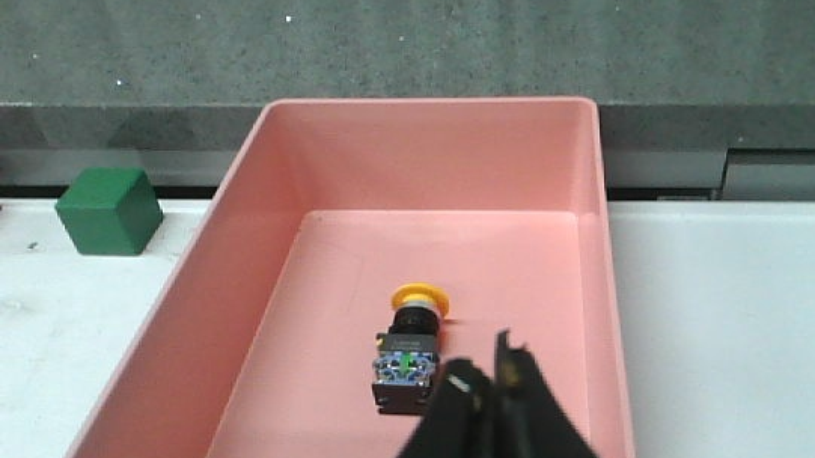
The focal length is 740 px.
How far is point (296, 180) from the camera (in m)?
0.572
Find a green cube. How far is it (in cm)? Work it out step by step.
Pixel: (109, 211)
Edge pixels: (107, 253), (110, 167)
Size in pixels = √((110 − 107)² + (253 − 167)²) = 86 px
True size ≈ 6.6 cm
Distance from the camera = focal length × true size / size in pixels = 740 × 6.6 / 86 = 56.8 cm
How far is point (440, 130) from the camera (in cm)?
54.3
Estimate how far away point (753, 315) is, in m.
0.497
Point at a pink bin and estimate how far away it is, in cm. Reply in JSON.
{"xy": [232, 439], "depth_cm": 43.7}
